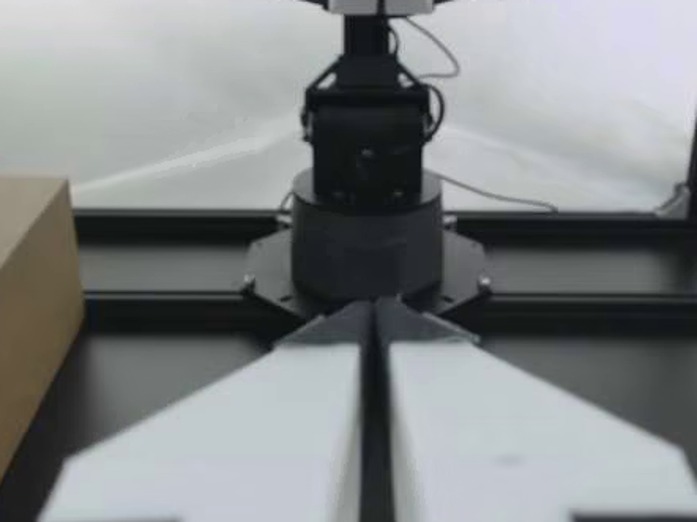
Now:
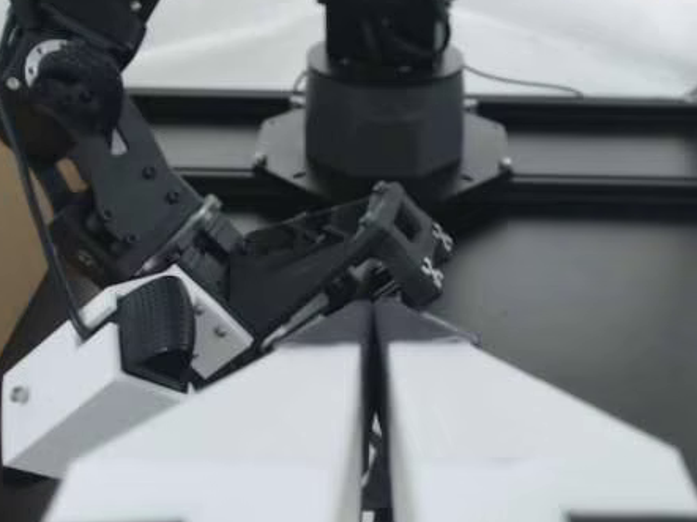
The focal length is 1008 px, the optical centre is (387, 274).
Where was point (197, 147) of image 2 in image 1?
[187, 268]
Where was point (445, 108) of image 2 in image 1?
[425, 232]
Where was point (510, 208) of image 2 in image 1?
[489, 327]
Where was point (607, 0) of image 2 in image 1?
[579, 119]
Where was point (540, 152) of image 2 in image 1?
[517, 268]
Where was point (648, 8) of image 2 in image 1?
[618, 127]
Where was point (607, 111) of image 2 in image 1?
[582, 226]
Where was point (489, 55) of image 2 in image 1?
[468, 170]
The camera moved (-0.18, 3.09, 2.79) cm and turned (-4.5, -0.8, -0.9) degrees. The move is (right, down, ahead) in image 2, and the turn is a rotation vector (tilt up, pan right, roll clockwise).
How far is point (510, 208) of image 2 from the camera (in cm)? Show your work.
Same point in image 1: (489, 327)
Lens distortion: small
Corrected for the turn = (489, 327) rotated by (4.5, 0.8, 0.9) degrees = (503, 250)
Shift in y = 250 - 208 = 42 px
Pixels from centre = 250 - 274 = -24 px
Depth = (focal length * move down - pixels from centre * move ahead) / shift = (1008 * 3.09 - (-24) * 2.79) / 42 = (3114.72 - (-66.96)) / 42 = 3181.68 / 42 = 75.8 cm
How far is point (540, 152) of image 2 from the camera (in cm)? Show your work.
Same point in image 1: (517, 268)
Lens distortion: small
Corrected for the turn = (517, 268) rotated by (4.5, 0.8, 0.9) degrees = (533, 191)
Shift in y = 191 - 152 = 39 px
Pixels from centre = 191 - 274 = -83 px
Depth = (focal length * move down - pixels from centre * move ahead) / shift = (1008 * 3.09 - (-83) * 2.79) / 39 = (3114.72 - (-231.57)) / 39 = 3346.29 / 39 = 85.8 cm
